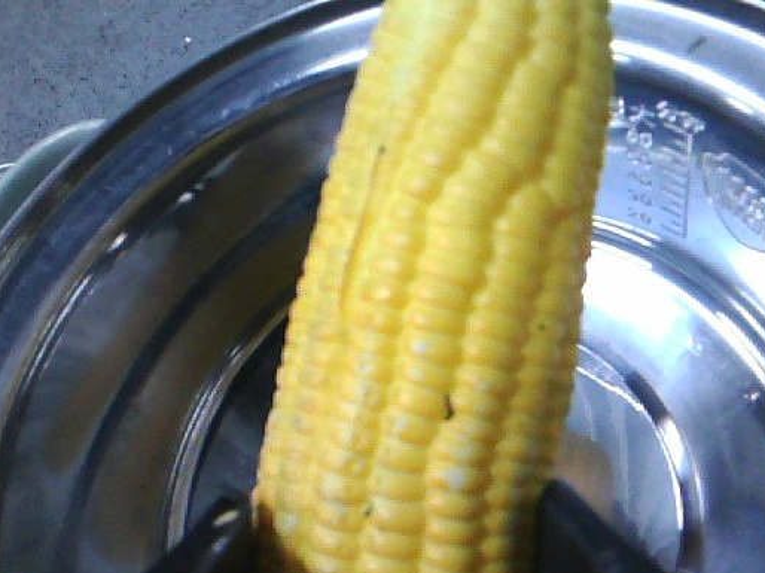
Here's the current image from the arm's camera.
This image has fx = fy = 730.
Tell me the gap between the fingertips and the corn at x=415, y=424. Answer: approximately 1 inch
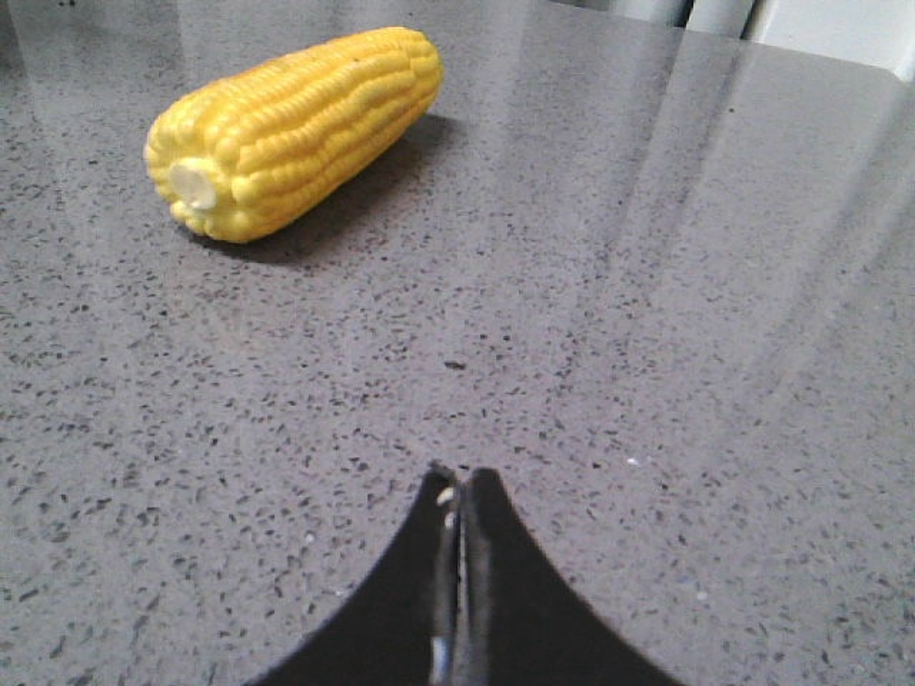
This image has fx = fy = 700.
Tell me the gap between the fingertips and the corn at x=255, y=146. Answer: approximately 6 inches
